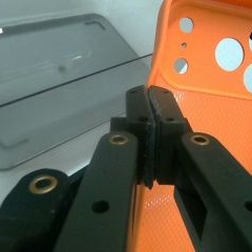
In this picture, how far from the camera is the spot at pixel 41,65?
261 mm
Checking: how far is the phone case at 233,105 from my camera right now?
146 mm
What distance separates the spot at pixel 160,103 from the camera?
97 mm
Could you estimate how far the spot at pixel 89,104 is from the camera?
185 mm
Work out how far the spot at pixel 198,162 is from the camera's viewpoint.
64 mm
The spot at pixel 156,228: less than 300 mm from camera?
yes
The spot at pixel 213,172 or the spot at pixel 153,113: which one is farther away from the camera?
the spot at pixel 153,113
What distance is there between the spot at pixel 153,113 and the phone case at 233,105?
81 mm
